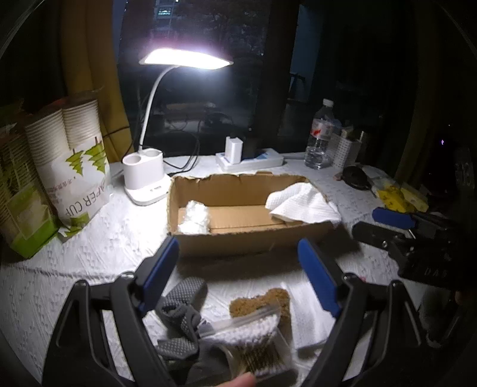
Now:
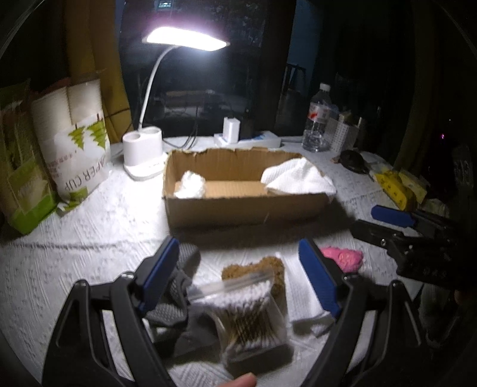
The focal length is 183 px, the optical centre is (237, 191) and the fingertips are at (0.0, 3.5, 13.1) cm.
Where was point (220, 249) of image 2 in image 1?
[226, 280]
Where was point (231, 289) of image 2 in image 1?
[240, 325]
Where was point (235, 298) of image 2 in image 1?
[244, 335]
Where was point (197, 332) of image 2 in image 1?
[209, 362]
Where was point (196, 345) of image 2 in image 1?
[208, 374]
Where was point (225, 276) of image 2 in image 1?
[233, 309]
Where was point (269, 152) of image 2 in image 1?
[274, 177]
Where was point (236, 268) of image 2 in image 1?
[244, 302]
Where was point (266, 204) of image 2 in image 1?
[271, 235]
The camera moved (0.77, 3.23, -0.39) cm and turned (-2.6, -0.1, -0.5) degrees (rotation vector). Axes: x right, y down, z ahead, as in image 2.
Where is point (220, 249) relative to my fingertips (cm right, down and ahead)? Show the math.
Same point in image 1: (226, 280)
Lens distortion: too large to triangulate
Depth by eye: about 23.7 cm
Right of the camera: about -2.3 cm
Down from the camera: about 7.8 cm
Offset = (right, down, depth) - fingertips = (-2.3, 7.8, 23.7) - (0.0, 3.5, 13.1) = (-2.3, 4.3, 10.6) cm
Between the fingers? no
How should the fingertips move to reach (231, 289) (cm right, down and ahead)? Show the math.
Same point in image 1: (240, 325)
Lens distortion: too large to triangulate
Depth by eye: about 15.1 cm
Right of the camera: about -0.6 cm
Down from the camera: about 9.0 cm
Offset = (right, down, depth) - fingertips = (-0.6, 9.0, 15.1) - (0.0, 3.5, 13.1) = (-0.6, 5.5, 2.0) cm
Between the fingers? no
